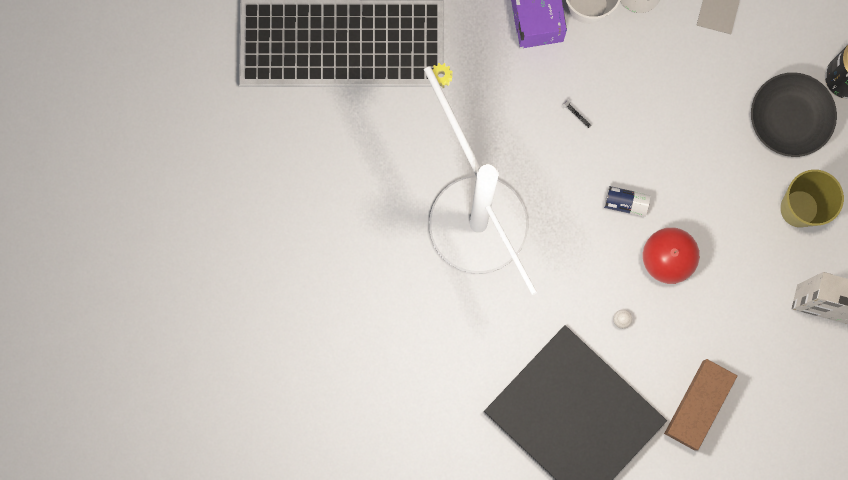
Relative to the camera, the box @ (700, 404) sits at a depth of 241 cm.
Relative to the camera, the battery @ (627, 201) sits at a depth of 246 cm.
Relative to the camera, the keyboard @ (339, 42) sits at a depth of 251 cm.
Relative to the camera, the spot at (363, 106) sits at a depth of 251 cm.
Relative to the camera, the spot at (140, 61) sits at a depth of 252 cm.
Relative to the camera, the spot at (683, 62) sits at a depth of 252 cm.
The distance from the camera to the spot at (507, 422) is 243 cm.
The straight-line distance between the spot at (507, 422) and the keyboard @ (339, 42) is 61 cm.
